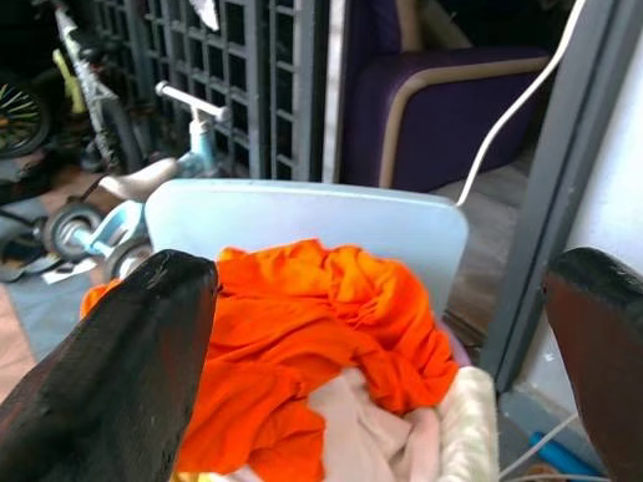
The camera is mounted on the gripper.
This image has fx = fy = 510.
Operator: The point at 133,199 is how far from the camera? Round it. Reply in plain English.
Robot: The range from the camera to the point at 133,199 is 55 inches.
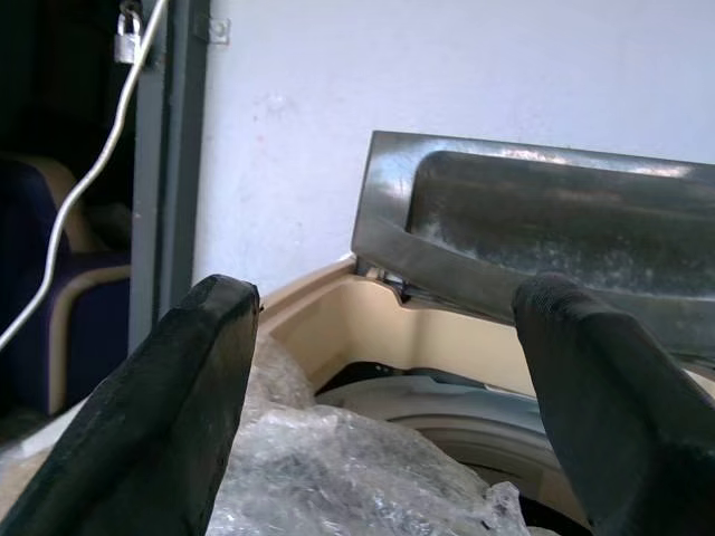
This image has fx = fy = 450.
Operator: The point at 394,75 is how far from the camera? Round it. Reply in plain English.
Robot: The range from the camera to the point at 394,75 is 25 inches.
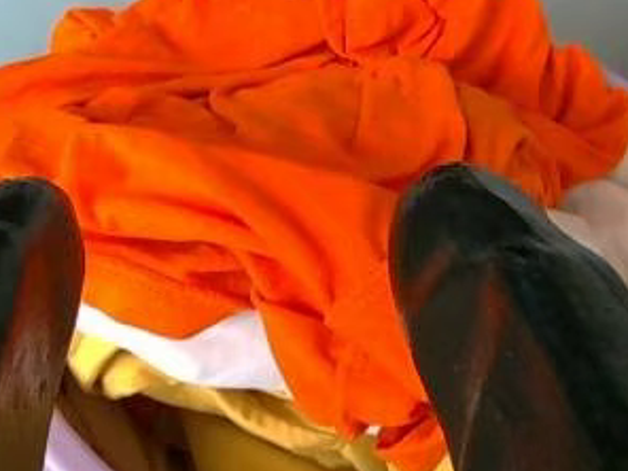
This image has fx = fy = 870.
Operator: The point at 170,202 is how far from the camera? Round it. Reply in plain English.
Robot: The range from the camera to the point at 170,202 is 10 inches.
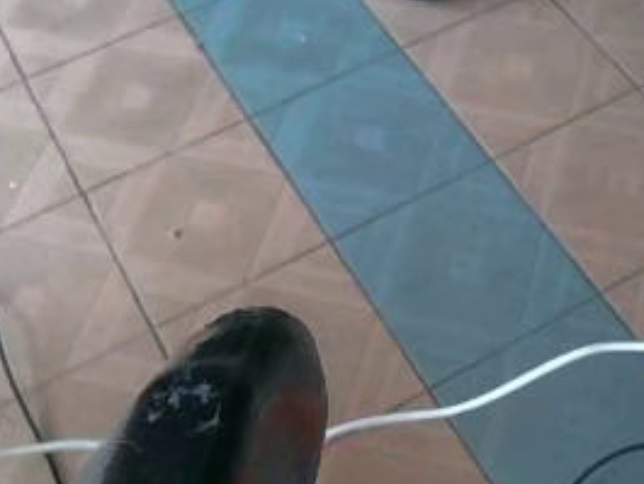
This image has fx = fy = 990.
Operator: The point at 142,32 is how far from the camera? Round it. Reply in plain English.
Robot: The range from the camera to the point at 142,32 is 47 inches.
